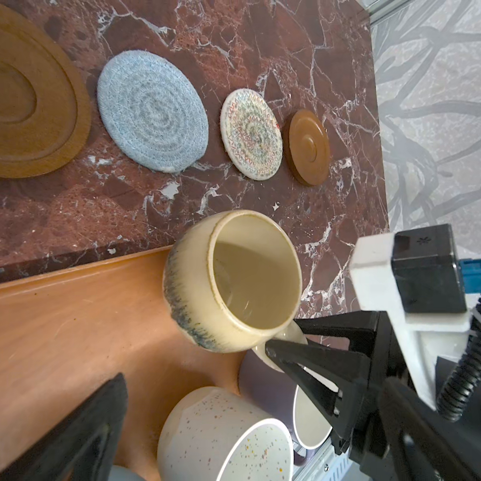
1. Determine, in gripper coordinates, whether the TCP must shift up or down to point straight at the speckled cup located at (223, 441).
Shift down.
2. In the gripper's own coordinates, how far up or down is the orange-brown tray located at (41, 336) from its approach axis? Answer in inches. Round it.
The gripper should go 2 in down.
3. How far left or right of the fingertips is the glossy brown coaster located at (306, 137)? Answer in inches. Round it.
3 in right, approximately.
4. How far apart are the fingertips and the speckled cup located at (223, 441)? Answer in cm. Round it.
Something like 14 cm.
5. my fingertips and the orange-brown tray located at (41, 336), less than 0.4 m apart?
yep
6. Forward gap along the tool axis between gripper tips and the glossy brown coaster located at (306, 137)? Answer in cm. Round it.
Roughly 38 cm ahead of the tips.
